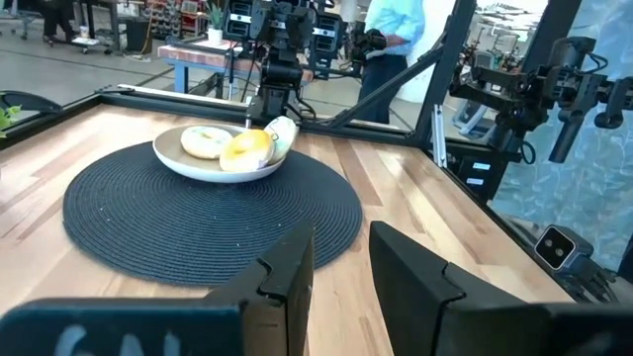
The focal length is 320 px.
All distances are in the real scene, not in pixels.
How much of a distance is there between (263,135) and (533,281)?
0.425 metres

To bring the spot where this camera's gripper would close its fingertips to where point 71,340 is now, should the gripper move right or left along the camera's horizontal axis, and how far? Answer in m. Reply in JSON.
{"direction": "left", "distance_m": 0.037}

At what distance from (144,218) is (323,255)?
21.8 centimetres

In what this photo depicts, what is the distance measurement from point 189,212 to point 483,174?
2.648 feet

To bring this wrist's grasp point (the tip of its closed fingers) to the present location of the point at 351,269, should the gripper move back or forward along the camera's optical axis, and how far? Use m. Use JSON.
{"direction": "forward", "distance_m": 0.257}

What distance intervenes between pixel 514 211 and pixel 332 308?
3.213m

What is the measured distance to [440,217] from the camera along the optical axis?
0.521 m

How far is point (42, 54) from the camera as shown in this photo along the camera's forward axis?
14.060ft

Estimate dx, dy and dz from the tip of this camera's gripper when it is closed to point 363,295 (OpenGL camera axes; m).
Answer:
(0.036, -0.099, -0.223)

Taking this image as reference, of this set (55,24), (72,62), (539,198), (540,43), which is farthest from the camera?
(55,24)

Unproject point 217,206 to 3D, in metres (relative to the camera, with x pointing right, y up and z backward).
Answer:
(-0.137, -0.034, -0.432)

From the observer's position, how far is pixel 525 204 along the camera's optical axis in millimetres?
2868

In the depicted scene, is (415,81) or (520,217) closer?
(415,81)

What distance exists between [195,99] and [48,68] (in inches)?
167.83

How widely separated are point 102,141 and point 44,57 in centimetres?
505.3

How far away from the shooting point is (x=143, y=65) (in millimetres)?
4550

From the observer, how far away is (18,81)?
319.8 cm

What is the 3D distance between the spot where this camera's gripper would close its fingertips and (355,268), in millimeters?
274

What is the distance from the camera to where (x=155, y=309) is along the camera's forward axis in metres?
0.034

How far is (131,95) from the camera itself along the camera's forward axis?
31.02 inches

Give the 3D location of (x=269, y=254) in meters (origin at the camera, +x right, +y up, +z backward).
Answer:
(-0.012, -0.018, -0.077)

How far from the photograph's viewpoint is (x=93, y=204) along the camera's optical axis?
15.27 inches

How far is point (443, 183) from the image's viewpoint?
0.663m

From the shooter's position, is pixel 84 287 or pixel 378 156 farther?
pixel 378 156

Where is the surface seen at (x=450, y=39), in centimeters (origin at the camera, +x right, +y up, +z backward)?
(30.2, 32.7, -72.9)

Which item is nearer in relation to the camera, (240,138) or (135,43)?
(240,138)

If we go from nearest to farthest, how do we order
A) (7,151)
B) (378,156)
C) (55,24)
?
1. (7,151)
2. (378,156)
3. (55,24)
